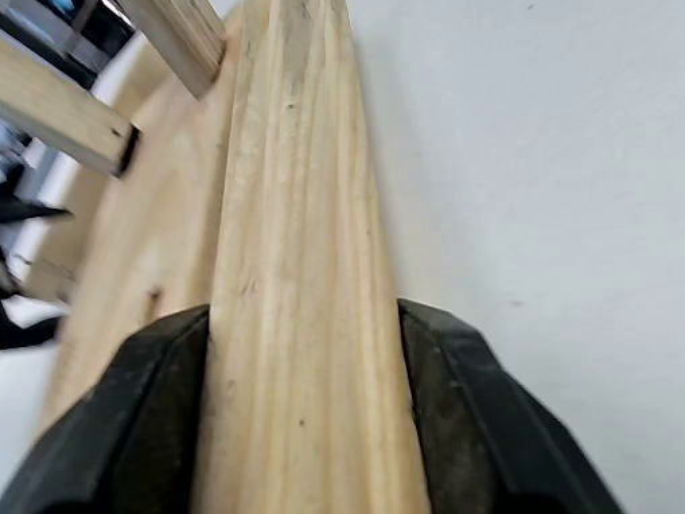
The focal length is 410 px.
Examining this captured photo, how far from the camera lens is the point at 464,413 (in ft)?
0.200

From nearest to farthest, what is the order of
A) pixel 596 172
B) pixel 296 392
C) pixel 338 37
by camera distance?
1. pixel 296 392
2. pixel 596 172
3. pixel 338 37

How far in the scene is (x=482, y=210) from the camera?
0.116 metres

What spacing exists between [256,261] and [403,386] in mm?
44

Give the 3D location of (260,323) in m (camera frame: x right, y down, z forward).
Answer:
(-0.018, 0.014, 0.086)

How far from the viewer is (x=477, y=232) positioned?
114mm

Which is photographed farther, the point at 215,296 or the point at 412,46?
the point at 412,46

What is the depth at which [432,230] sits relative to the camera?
0.122 metres

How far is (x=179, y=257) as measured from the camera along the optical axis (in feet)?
0.450

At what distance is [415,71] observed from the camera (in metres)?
0.160

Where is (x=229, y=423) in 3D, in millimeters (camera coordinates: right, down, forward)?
(-21, 31, 75)

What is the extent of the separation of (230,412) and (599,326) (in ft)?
0.251

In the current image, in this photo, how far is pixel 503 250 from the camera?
0.107 meters

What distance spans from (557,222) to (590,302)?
22 mm

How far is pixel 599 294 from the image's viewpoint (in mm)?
91

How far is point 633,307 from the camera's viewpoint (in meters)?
0.086

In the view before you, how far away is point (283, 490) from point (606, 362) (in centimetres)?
6.7

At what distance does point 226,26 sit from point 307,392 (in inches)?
7.63

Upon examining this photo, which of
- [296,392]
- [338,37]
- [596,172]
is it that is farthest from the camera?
[338,37]

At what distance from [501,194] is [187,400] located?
93 millimetres

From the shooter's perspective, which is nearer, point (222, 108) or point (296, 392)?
point (296, 392)

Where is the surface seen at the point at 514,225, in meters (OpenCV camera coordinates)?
(0.044, -0.008, 0.108)

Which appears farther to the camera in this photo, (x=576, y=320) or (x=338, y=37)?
(x=338, y=37)
